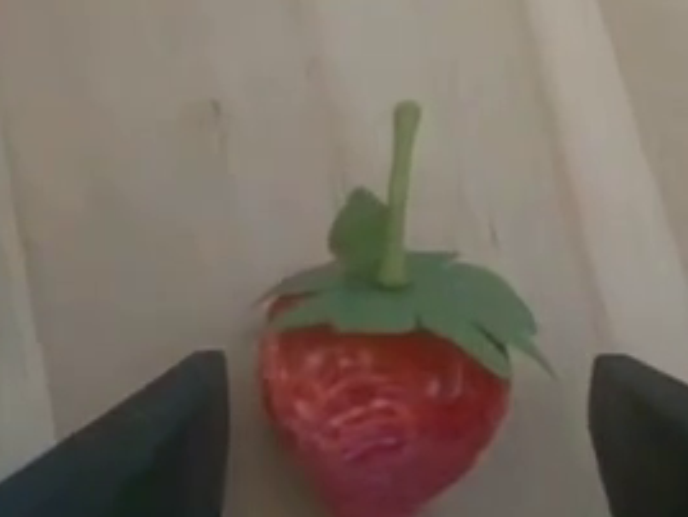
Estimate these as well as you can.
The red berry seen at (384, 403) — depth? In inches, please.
It's 4in away.

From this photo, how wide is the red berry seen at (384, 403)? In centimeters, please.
Best guess: 2cm.

